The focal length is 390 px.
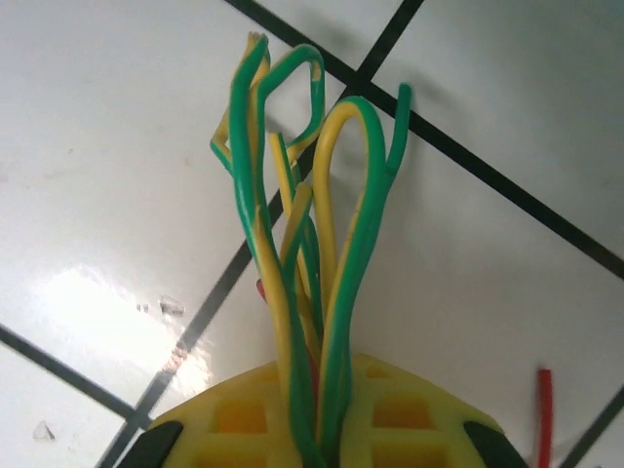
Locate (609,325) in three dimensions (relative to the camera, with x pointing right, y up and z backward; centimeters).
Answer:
(7.5, -2.2, -9.5)

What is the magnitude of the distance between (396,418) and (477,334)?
1.46 inches

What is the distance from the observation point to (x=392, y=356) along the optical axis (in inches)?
3.80

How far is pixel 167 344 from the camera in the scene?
0.316 ft

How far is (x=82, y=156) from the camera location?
0.091 m

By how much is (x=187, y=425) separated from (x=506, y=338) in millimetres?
77

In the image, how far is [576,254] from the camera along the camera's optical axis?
0.094 meters

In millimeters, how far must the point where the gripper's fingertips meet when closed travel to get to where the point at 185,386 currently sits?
35

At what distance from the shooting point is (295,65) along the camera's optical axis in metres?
0.081

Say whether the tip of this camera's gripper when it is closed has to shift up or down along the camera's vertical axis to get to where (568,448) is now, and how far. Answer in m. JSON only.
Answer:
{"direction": "down", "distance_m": 0.020}

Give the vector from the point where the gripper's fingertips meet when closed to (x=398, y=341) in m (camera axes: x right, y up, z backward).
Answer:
(0.020, 0.009, -0.003)

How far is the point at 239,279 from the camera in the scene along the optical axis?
9.5 centimetres

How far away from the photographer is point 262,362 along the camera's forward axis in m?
0.097

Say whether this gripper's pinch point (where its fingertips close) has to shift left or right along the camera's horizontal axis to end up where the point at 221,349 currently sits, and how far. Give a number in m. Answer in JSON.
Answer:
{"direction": "left", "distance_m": 0.025}

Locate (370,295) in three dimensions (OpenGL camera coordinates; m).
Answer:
(0.015, -0.014, -0.095)

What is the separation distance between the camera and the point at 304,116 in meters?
0.090

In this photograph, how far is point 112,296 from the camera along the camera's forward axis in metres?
0.095

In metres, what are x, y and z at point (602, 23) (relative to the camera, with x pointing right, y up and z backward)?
(0.067, 0.049, -0.088)

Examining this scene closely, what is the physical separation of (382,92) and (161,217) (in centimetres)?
6.1

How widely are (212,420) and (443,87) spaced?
8.6 centimetres

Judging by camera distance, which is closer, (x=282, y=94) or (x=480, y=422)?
(x=480, y=422)

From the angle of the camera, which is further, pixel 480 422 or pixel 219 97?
pixel 219 97

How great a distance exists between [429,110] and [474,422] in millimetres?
66

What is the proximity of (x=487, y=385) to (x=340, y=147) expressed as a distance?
0.231 ft

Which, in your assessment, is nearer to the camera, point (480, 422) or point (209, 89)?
point (480, 422)
